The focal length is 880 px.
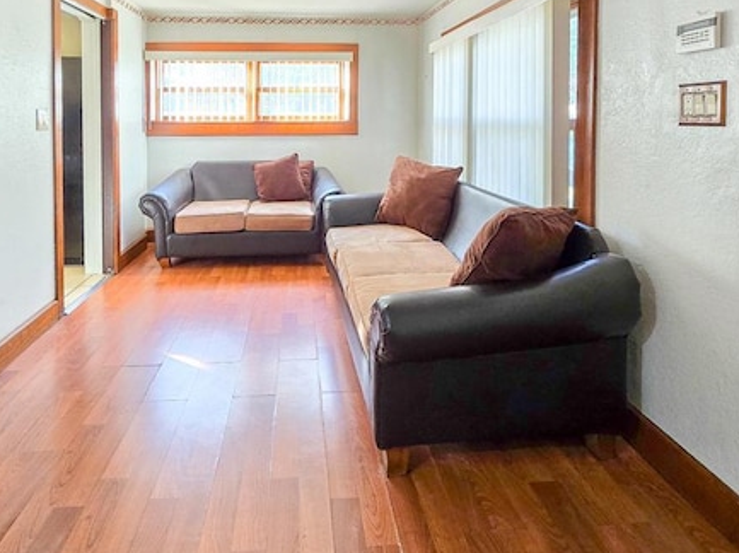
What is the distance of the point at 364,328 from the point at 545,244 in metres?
0.76

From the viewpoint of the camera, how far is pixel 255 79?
8364 millimetres

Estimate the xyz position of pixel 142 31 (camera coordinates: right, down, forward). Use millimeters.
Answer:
(-2039, -2202, 7991)

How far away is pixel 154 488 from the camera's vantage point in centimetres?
276

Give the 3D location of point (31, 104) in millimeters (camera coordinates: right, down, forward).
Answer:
(-1763, -895, 4645)

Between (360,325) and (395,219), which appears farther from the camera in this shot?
(395,219)

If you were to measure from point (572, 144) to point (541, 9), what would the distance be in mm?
618

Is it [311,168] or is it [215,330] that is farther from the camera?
[311,168]

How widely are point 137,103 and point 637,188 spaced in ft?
18.7

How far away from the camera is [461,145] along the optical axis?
610cm

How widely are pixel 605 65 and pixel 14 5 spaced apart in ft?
9.31

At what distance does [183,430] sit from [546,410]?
1.36 meters

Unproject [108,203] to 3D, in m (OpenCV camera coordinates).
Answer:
(-1.97, -0.55, 6.70)

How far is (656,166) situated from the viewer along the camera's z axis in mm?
2868

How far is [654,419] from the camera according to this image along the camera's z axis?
2.92 meters

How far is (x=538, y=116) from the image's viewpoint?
404 centimetres

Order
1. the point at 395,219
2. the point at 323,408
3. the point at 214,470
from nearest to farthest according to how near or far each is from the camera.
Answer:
the point at 214,470, the point at 323,408, the point at 395,219

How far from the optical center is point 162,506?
2.64 m

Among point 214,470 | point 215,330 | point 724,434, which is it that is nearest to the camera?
point 724,434

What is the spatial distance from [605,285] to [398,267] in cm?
155

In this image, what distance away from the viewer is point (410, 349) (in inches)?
107

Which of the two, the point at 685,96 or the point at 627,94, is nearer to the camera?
the point at 685,96

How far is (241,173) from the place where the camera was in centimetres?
798
